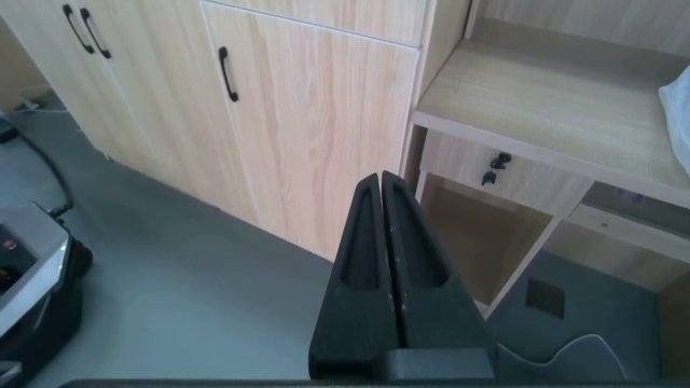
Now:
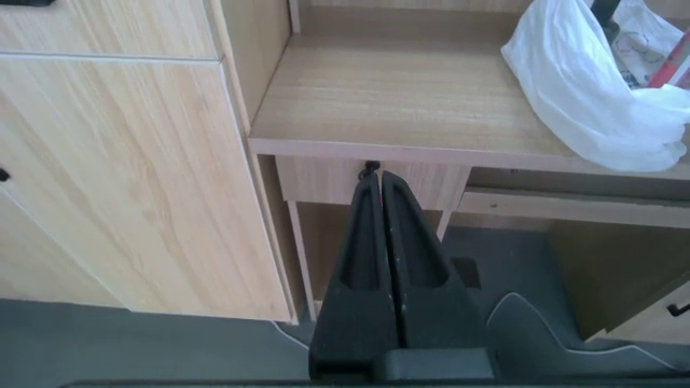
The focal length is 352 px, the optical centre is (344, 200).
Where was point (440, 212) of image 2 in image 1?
[550, 217]
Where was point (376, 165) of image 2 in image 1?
[508, 158]
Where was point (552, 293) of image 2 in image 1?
[642, 351]
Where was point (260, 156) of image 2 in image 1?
[415, 127]
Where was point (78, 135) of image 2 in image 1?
[296, 80]
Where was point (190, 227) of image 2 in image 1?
[338, 171]
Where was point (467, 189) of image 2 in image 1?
[583, 202]
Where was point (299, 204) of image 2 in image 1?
[429, 175]
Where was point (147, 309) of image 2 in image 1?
[273, 231]
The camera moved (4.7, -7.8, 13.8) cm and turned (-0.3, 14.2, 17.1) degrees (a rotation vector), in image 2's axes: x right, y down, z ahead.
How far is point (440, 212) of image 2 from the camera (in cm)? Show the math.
Match in image 1: (550, 217)
Lens distortion: small
With the camera's turn undone = (550, 217) rotated by (0.3, -14.2, -17.1) degrees = (443, 171)
Disparity in y = 171 - 212 = -41 px
Pixels from centre = 171 - 200 = -29 px
Depth = (focal length * move down - pixels from centre * move ahead) / disparity = (352 * (-7.8) - (-29) * 13.8) / (-41) = (-2745.6 - (-400.2)) / (-41) = -2345.4 / (-41) = 57.2 cm
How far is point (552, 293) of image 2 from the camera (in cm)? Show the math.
Match in image 1: (642, 351)
Lens distortion: small
With the camera's turn undone = (642, 351) rotated by (0.3, -14.2, -17.1) degrees = (541, 257)
Disparity in y = 257 - 293 = -36 px
Pixels from centre = 257 - 200 = 57 px
Depth = (focal length * move down - pixels from centre * move ahead) / disparity = (352 * (-7.8) - 57 * 13.8) / (-36) = (-2745.6 - 786.6) / (-36) = -3532.2 / (-36) = 98.1 cm
